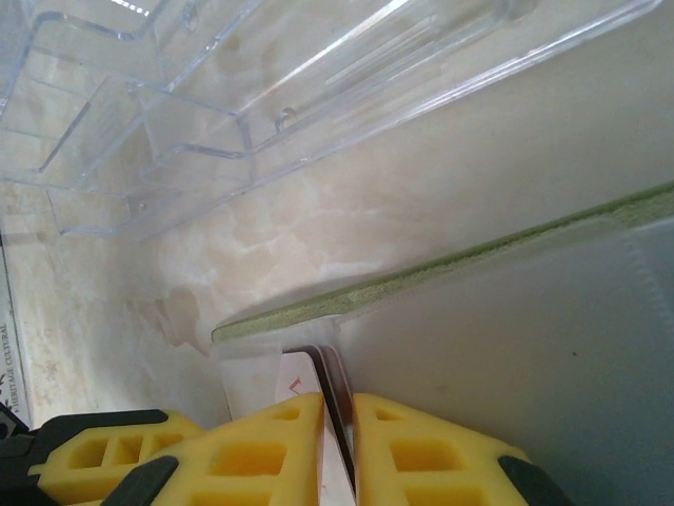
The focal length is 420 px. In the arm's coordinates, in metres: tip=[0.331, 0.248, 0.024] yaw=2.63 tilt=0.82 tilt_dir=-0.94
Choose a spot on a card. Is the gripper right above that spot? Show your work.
Card: pixel (303, 372)
Going straight down, the gripper lands at: (368, 398)
Error right in the image ≈ -0.016 m
Error up in the image ≈ 0.004 m
Image right, in the arm's axes = (cos(yaw), sin(yaw)) = (cos(2.63), sin(2.63)) = (-0.872, 0.490)
Image up, in the arm's axes = (-sin(yaw), cos(yaw)) = (-0.490, -0.872)
Move = error right × image right + error up × image up = -0.016 × (-0.872, 0.490) + 0.004 × (-0.490, -0.872) = (0.012, -0.011) m
Goal = tip + move = (0.331, 0.248) + (0.012, -0.011) = (0.343, 0.237) m
Length of the move = √(0.012² + (-0.011)²) = 0.016 m
Lined up (within 0.02 m)? 0.016 < 0.02, so yes
